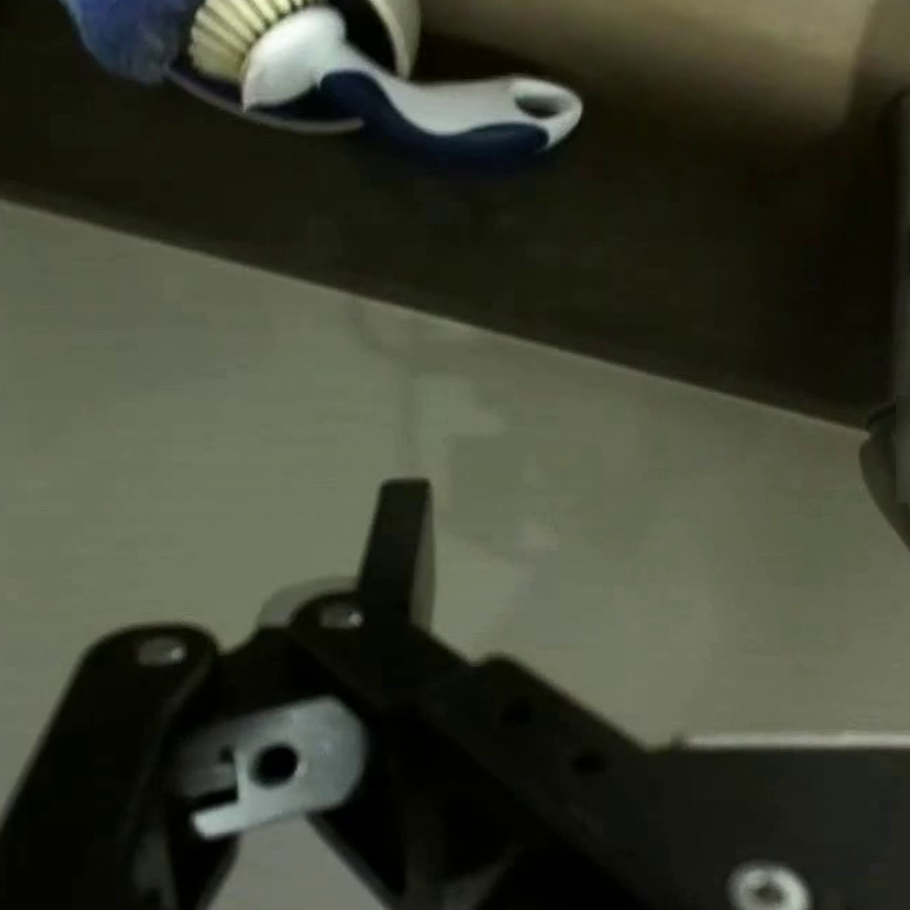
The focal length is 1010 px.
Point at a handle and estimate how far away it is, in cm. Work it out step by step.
Location: (498, 119)
Endpoints: (318, 88), (567, 134)
Apparent size = sqrt((567 - 318)**2 + (134 - 88)**2) = 253 px
Actual size ~ 10.2 cm
Depth = focal length * actual size / apparent size = 1010 * 10.2 / 253 = 40.7 cm
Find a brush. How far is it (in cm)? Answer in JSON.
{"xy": [271, 47], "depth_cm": 37.3}
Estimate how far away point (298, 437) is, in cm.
44.6
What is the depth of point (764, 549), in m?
0.452
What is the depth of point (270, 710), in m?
0.111
